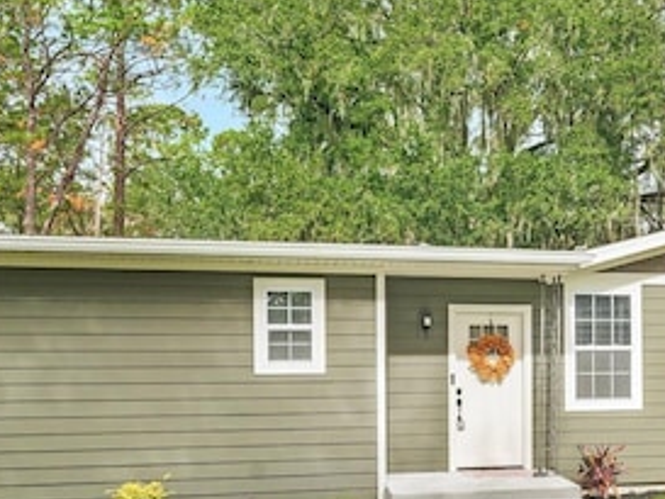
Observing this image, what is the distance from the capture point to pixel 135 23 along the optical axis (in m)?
21.8

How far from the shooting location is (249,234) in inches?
708

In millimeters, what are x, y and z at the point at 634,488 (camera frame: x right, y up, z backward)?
(3285, -2601, -8237)

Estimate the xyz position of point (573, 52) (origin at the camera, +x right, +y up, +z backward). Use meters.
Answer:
(5.44, 4.45, -18.30)

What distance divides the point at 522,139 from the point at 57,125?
1244cm

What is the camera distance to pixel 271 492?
26.0 feet

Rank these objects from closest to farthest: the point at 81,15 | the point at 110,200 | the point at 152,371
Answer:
the point at 152,371
the point at 81,15
the point at 110,200

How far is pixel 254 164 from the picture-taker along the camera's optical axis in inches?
723

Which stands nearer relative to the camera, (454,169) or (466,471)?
(466,471)

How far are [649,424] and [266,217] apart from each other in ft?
36.3

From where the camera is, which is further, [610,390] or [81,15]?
[81,15]

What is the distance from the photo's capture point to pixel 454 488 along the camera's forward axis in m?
7.35

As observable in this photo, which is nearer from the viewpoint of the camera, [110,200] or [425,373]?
[425,373]

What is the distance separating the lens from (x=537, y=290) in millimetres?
8545

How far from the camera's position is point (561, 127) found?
18.1 m

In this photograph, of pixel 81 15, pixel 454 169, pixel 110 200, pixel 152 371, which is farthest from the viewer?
pixel 110 200

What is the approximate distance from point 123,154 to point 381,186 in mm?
9317

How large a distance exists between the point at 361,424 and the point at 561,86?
12.2 meters

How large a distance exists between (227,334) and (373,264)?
1551mm

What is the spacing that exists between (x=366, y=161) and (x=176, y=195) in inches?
210

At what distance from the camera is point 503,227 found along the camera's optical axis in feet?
54.9

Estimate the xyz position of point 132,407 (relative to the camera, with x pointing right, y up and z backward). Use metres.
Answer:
(-1.82, -1.51, -8.02)

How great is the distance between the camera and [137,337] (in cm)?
810
